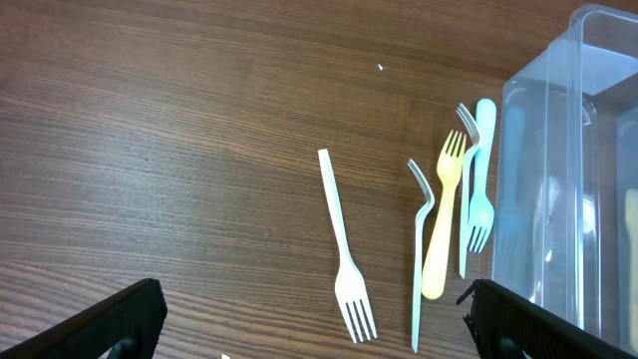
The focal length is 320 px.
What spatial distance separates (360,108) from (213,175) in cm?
15.4

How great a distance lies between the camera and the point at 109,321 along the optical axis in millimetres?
72

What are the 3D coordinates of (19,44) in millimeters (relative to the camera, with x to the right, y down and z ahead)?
(-272, -123, 291)

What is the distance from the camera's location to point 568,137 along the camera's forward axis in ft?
0.798

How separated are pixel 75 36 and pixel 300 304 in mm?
322

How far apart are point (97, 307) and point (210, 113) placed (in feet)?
0.820

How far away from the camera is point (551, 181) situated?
260mm

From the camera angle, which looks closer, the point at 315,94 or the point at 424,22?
the point at 315,94

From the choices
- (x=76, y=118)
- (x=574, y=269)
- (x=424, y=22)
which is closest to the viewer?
(x=574, y=269)

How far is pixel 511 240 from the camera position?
30.6 cm

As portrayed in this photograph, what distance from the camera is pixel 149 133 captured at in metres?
0.289

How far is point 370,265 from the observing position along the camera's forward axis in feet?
0.949

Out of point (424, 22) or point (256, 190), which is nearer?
point (256, 190)

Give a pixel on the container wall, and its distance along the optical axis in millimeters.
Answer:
(568,150), 241 millimeters

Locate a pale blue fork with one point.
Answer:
(418, 275)

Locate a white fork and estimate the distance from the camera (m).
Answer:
(344, 250), 0.283 m

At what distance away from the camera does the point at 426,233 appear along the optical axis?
0.301 m

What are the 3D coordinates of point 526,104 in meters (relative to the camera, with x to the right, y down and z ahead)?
(0.205, -0.075, 0.317)

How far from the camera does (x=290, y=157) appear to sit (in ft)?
0.989

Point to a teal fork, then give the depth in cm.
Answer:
[480,189], 31.3 cm

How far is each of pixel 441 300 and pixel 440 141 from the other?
0.501 ft

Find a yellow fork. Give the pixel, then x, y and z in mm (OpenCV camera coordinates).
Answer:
(444,219), at (115, 37, 299)
